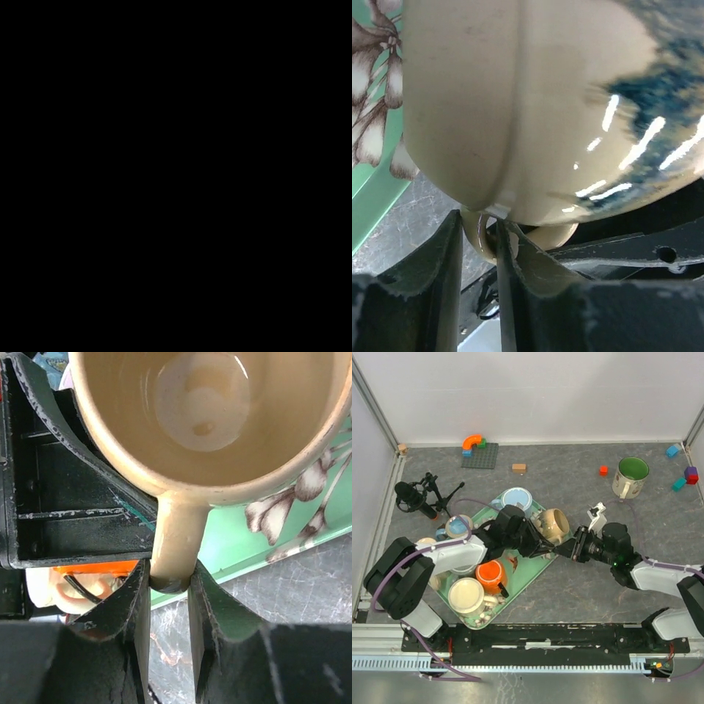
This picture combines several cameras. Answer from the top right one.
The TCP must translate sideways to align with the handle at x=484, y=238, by 0.2 centimeters right.
